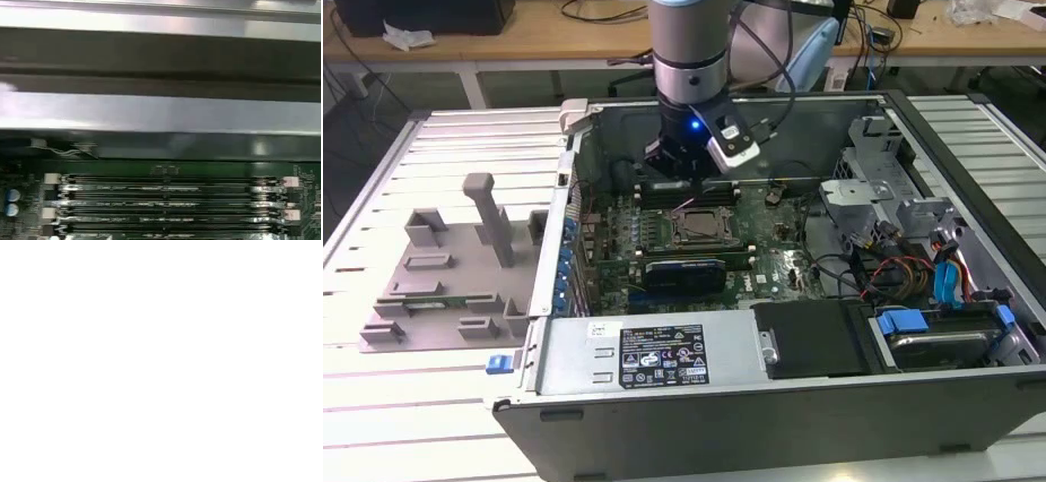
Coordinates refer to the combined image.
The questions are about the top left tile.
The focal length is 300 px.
(1) Which lies at the greater depth: the point at (216, 174) or the point at (51, 2)?
Solution: point at (51, 2)
(2) Please report the distance between the lens and the point at (151, 224). Report lengths in cm. Digits only.
Solution: 19.3
(3) Distance of the point at (95, 205) from the lens (cm)? Digits only.
Solution: 19.4
(4) What's the length of the vector from the point at (95, 205) to the point at (51, 2) (cm)? Digits only.
Solution: 16.1
(5) What depth would a depth sensor at the camera report for the point at (182, 212) (cm)? Digits only.
Solution: 19.5
(6) Is the point at (35, 212) less than 30 centimeters out from the lens? Yes or no?
Solution: yes
